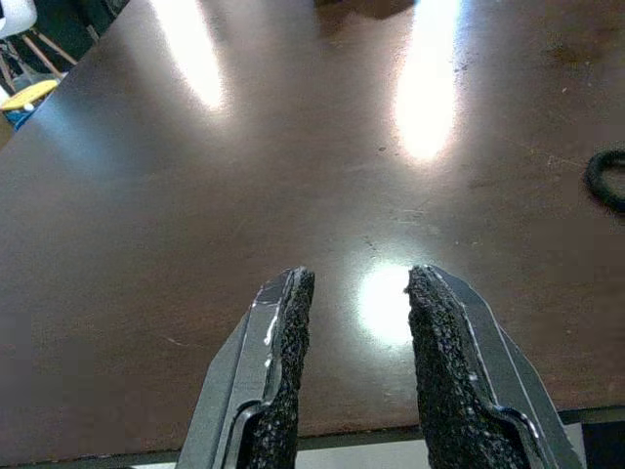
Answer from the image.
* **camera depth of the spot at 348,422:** 0.138 m
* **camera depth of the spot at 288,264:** 0.194 m
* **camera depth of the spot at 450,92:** 0.261 m
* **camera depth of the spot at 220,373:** 0.074 m
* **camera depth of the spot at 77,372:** 0.180 m
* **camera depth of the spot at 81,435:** 0.159 m
